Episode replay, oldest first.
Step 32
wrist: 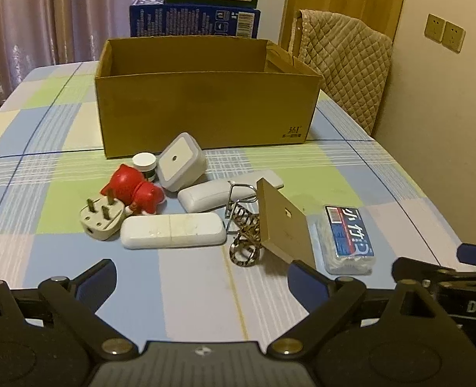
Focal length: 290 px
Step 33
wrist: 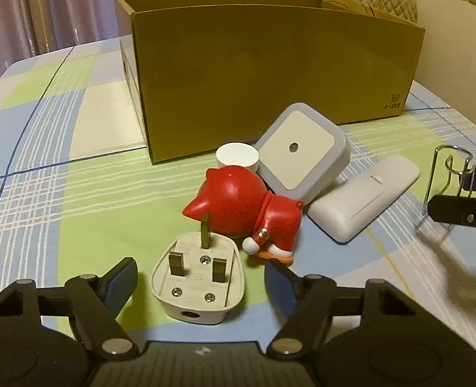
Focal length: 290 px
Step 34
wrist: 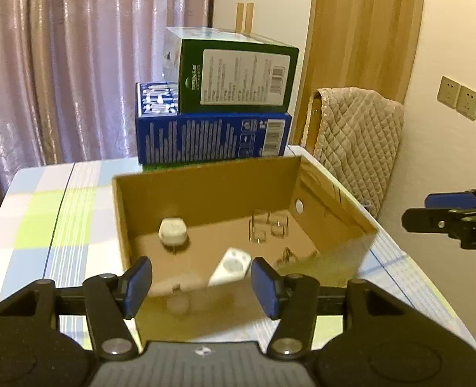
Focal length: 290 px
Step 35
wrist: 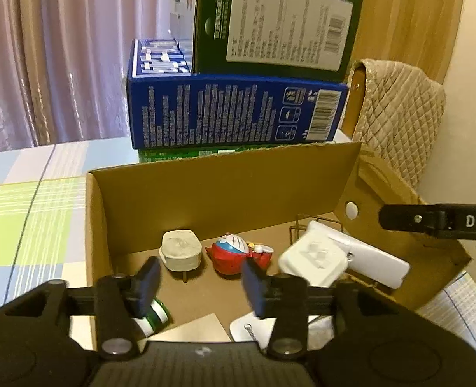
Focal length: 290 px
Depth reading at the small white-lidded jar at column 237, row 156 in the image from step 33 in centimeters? 20.5 cm
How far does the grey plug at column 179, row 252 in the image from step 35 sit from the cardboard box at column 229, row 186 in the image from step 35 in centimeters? 8.8 cm
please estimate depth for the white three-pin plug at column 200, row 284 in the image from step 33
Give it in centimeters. 14.3 cm
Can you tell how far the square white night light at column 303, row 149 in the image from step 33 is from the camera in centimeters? 20.0 cm
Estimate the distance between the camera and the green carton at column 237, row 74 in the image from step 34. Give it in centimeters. 44.4 cm
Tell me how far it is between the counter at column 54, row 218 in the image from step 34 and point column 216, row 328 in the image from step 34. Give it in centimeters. 37.2 cm
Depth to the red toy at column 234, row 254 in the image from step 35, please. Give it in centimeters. 30.5 cm
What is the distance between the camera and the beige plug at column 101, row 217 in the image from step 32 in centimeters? 29.0 cm
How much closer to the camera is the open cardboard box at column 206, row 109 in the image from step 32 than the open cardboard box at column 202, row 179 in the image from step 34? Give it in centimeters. 6.8 cm
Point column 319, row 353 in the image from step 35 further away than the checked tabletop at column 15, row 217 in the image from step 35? no
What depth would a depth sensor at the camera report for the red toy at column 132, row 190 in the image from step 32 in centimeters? 31.6 cm
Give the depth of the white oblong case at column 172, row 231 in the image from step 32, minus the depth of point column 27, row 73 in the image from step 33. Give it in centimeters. -10.8 cm
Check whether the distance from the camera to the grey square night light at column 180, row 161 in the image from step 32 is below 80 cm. yes
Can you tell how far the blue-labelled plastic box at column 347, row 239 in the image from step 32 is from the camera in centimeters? 30.6 cm
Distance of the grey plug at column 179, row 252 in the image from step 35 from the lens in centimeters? 29.4 cm
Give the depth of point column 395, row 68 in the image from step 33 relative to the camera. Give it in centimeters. 28.0 cm
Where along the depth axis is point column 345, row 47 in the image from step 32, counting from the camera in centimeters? 82.6 cm
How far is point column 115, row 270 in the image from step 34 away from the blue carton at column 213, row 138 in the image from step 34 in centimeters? 27.5 cm
